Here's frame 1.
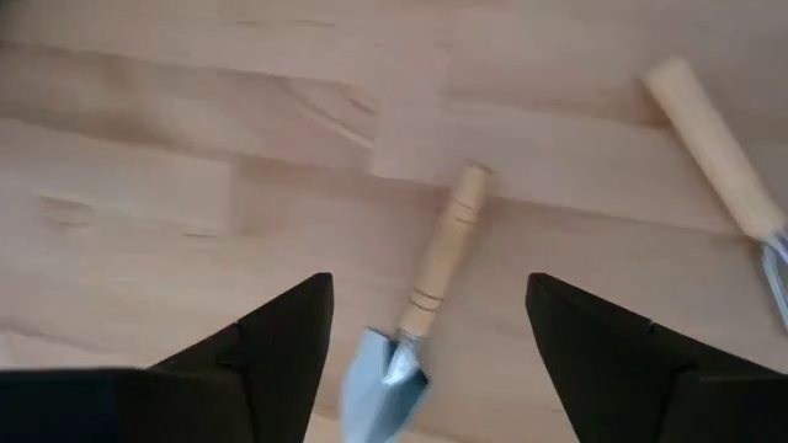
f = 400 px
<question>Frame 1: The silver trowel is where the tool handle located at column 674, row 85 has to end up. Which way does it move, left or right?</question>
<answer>left</answer>
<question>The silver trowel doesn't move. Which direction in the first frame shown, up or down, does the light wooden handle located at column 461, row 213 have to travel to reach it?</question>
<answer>down</answer>
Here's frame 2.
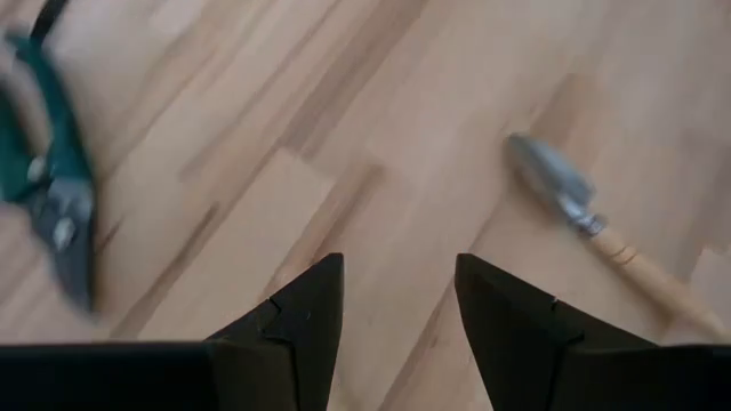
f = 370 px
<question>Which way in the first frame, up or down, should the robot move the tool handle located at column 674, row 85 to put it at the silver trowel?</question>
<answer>down</answer>
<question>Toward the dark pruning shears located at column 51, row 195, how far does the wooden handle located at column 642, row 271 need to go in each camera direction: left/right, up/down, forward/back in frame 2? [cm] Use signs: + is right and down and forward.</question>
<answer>[-34.4, -4.6, -2.7]</answer>
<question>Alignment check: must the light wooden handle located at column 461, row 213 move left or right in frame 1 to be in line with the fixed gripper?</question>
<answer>left</answer>
